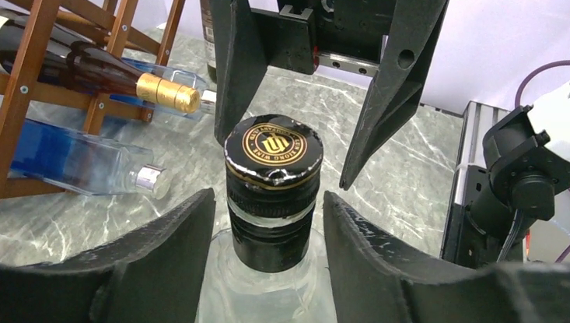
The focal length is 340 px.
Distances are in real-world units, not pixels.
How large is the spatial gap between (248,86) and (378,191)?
0.281 meters

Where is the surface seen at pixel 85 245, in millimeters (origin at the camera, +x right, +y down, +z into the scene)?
(-225, 95, 375)

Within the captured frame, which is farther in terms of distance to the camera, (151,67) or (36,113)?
(36,113)

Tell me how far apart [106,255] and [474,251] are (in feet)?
1.363

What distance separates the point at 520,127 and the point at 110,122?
0.549 meters

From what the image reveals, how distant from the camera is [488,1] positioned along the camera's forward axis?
51.9 centimetres

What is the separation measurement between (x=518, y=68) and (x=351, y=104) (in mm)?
282

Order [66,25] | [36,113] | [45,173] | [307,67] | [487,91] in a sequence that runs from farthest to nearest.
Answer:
[487,91]
[36,113]
[66,25]
[45,173]
[307,67]

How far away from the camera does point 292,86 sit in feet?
2.069

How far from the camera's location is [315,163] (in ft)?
0.301

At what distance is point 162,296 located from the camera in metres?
0.085

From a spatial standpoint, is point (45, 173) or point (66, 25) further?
point (66, 25)

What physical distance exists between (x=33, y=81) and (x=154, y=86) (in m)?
0.113

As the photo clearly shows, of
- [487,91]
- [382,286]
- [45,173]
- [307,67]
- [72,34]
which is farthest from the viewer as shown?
[487,91]

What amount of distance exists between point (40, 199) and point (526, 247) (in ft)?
1.977

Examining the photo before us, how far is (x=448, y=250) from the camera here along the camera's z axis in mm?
393

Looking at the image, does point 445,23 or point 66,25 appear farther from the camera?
point 445,23

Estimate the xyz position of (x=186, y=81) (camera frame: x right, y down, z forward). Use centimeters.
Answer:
(-13.1, -10.6, 44.2)

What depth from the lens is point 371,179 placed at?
0.472 meters

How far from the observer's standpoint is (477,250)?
38.9cm

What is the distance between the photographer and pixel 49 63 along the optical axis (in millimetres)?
366

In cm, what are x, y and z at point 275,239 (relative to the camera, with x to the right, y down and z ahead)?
(-0.3, 2.4, 10.6)

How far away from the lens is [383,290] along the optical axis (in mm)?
61
